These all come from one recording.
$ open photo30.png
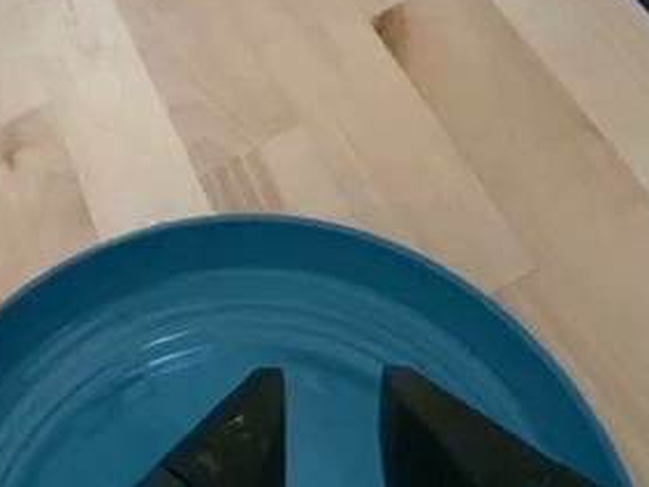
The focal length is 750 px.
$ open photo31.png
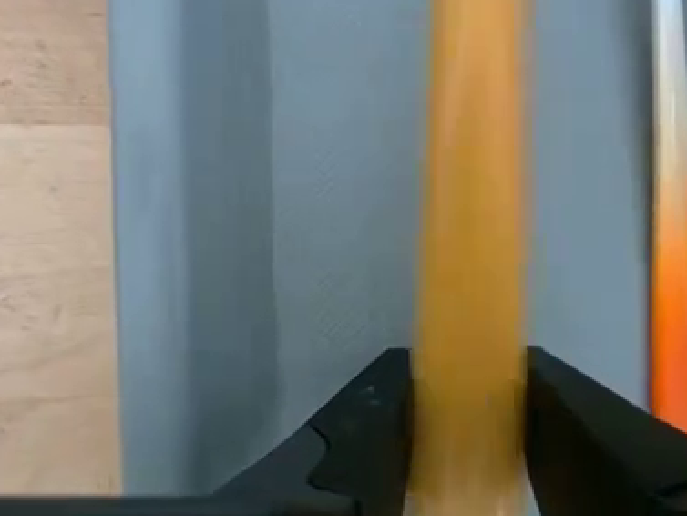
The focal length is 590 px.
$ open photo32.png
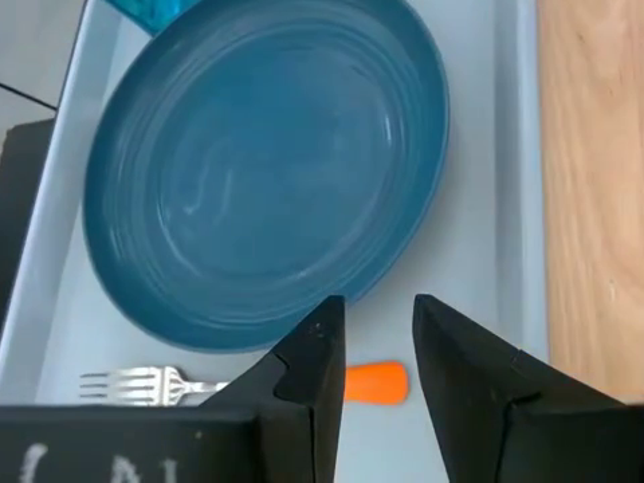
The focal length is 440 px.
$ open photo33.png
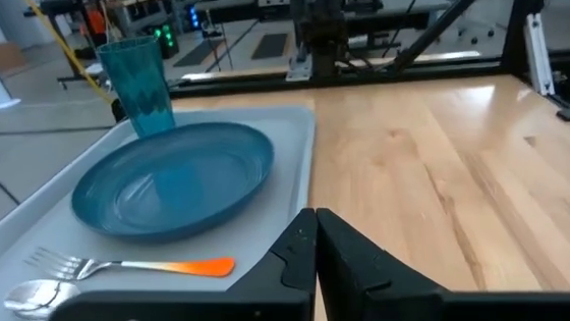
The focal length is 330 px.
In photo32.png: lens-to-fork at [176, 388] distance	0.268 m.
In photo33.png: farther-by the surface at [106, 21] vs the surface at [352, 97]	3.426 m.
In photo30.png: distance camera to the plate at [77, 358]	0.267 m.
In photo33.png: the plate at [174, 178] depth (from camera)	0.452 m.
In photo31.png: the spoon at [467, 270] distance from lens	0.086 m.
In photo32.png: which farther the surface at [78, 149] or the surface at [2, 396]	The surface at [78, 149].
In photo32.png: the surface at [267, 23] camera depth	0.298 m.
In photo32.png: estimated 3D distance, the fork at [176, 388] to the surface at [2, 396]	0.129 m.
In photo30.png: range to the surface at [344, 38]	0.323 m.
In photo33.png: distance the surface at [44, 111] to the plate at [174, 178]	3.951 m.
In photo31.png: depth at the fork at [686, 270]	0.112 m.
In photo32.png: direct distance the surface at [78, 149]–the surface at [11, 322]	0.136 m.
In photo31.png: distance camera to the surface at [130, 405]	0.102 m.
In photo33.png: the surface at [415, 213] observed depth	0.340 m.
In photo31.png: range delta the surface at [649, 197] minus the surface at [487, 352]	0.027 m.
